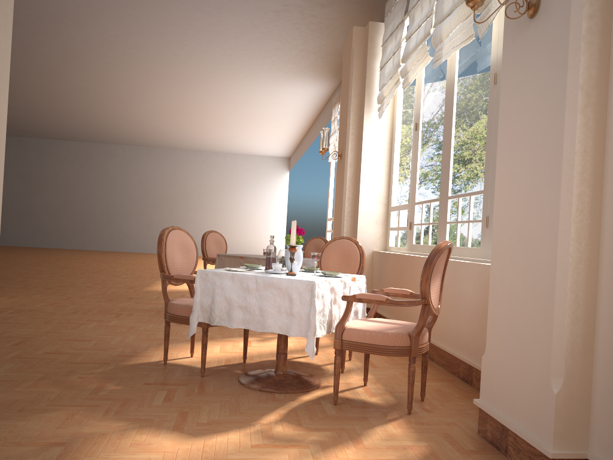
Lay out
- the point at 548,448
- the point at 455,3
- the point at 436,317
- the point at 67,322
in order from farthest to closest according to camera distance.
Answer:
the point at 67,322 → the point at 455,3 → the point at 436,317 → the point at 548,448

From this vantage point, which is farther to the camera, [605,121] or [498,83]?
[498,83]

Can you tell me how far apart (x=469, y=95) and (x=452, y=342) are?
1894 mm

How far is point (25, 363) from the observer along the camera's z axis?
11.1ft

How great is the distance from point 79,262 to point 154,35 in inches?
258

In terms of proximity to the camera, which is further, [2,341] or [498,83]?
[2,341]

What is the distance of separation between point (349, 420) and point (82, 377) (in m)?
1.63

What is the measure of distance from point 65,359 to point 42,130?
16.5 meters

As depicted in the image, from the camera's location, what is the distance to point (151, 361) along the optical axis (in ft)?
11.9

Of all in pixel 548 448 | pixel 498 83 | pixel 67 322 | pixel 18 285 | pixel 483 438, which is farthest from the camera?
pixel 18 285

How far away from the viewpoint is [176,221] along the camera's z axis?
66.1 ft

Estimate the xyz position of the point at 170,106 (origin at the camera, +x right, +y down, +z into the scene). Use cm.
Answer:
(-341, -325, 1328)

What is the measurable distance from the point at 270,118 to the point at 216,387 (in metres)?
11.6

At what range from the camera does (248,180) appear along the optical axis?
806 inches

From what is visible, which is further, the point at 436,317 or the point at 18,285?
the point at 18,285

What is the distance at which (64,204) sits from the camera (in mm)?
19639

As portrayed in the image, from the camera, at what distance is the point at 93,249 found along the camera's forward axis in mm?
19769

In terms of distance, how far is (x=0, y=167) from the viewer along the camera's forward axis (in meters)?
6.12

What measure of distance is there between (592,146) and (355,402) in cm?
178

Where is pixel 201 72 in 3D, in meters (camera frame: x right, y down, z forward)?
(-2.04, -3.19, 10.30)

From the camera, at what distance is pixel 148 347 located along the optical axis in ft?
13.3

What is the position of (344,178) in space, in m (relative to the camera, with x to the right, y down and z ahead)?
(0.45, -0.69, 6.33)

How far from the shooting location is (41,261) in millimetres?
12509
